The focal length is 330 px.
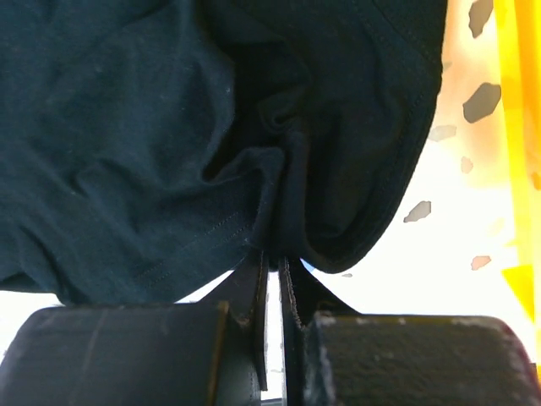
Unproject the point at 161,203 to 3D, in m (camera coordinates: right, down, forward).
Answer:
(-0.058, -0.002, 0.166)

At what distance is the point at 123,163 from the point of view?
0.160 metres

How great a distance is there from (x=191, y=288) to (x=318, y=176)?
0.318 feet

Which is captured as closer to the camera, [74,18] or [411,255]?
[74,18]

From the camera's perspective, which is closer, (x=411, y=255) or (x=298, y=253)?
(x=298, y=253)

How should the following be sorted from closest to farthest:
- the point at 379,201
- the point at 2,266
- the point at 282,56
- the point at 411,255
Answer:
the point at 282,56
the point at 379,201
the point at 411,255
the point at 2,266

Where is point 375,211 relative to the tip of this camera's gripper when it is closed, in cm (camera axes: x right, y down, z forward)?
(4.6, -1.7, 0.0)

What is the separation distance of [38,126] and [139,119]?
0.052 meters

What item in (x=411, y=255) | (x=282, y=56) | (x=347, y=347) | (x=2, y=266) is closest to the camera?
(x=347, y=347)

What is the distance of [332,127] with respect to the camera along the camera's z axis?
13.8 centimetres

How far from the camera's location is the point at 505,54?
11.7cm

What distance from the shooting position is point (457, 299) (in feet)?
0.598

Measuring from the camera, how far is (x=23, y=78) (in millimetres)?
145

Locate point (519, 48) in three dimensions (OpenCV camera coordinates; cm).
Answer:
(8.2, -5.4, 11.2)

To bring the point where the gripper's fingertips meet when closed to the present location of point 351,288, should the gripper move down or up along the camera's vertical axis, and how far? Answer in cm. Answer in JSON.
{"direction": "down", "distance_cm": 2.7}

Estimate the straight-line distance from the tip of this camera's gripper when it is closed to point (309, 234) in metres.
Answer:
0.018

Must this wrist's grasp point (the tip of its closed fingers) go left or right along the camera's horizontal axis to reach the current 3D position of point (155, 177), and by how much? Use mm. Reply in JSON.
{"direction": "left", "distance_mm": 57}

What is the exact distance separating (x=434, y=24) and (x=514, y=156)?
63 mm

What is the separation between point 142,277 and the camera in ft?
0.621

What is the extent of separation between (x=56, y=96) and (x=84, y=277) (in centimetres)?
10.6

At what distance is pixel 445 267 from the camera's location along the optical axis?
0.172 meters

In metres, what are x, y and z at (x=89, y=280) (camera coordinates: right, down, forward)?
(-0.113, 0.043, 0.198)

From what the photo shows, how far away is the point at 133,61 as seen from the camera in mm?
135

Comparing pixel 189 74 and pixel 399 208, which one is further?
pixel 399 208

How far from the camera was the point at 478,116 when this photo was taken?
0.132 metres

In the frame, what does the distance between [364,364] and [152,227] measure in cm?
15.9

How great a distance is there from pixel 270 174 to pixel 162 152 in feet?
0.173
